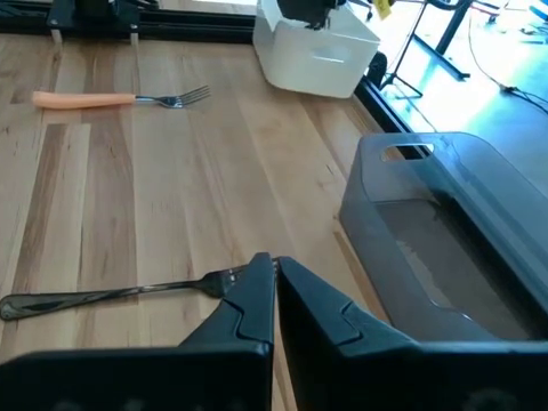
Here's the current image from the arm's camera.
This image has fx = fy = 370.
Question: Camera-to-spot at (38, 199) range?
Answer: 12.3 inches.

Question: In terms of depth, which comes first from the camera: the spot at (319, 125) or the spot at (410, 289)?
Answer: The spot at (410, 289).

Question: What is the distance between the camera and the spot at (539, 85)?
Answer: 116.6 inches.

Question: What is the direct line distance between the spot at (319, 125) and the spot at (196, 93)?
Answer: 6.5 inches.

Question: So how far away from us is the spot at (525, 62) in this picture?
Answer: 128.8 inches.

